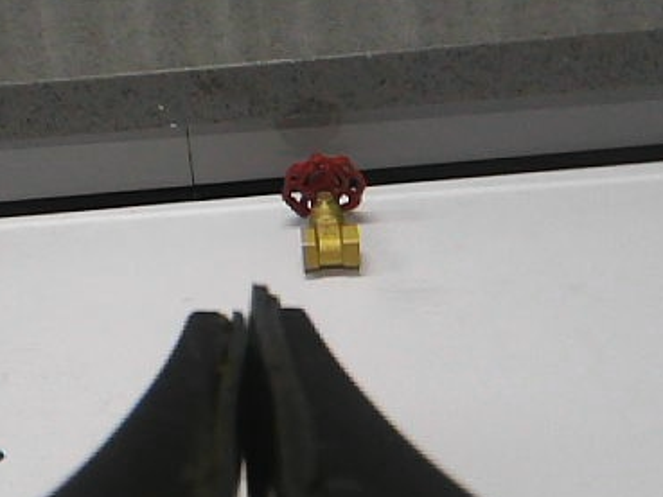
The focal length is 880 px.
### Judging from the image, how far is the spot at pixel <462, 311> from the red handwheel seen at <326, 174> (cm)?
Approximately 12.3 cm.

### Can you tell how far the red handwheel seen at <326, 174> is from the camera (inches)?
Approximately 21.5 in.

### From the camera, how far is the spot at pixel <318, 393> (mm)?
Approximately 98 mm.

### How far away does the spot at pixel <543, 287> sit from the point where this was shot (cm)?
Approximately 49.9 cm.

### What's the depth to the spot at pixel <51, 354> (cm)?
Approximately 46.7 cm.

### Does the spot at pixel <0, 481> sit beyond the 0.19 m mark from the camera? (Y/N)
Y.

